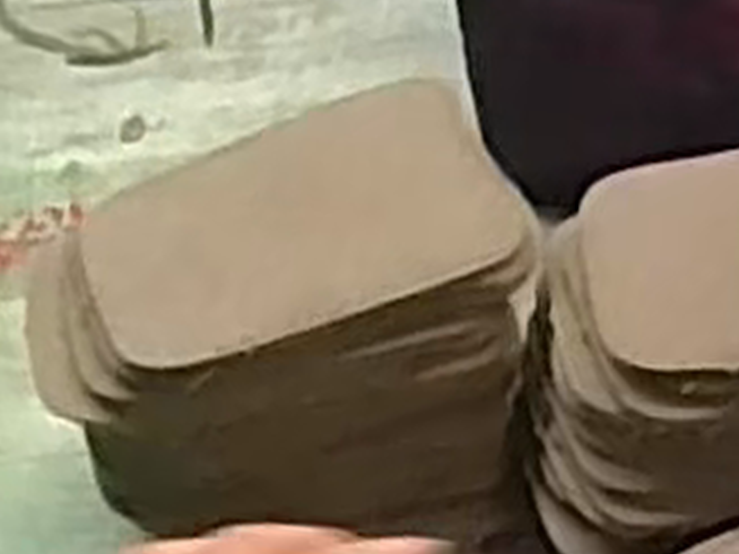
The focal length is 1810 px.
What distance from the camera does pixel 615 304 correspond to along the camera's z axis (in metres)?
0.495

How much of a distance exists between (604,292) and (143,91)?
1.015 ft

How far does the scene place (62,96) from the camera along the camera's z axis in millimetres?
761

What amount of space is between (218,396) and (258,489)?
36 millimetres

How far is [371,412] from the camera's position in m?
0.522

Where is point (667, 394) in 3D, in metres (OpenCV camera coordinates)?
(0.079, 0.031, 0.476)

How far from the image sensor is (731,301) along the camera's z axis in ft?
1.591

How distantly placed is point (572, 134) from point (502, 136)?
0.025 metres

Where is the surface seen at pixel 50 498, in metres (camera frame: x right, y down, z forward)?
(-0.103, 0.072, 0.602)

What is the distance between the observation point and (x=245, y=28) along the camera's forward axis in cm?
77.6

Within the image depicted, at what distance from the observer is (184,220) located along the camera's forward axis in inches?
21.20

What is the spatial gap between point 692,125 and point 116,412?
0.723 ft

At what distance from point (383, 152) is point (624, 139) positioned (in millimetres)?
116

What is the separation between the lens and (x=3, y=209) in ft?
2.335

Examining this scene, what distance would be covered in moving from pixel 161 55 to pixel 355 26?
0.082m

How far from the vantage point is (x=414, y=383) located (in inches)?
20.51

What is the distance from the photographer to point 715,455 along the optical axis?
1.603 feet

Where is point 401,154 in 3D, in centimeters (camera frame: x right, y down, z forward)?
(1.0, -3.6, 53.8)
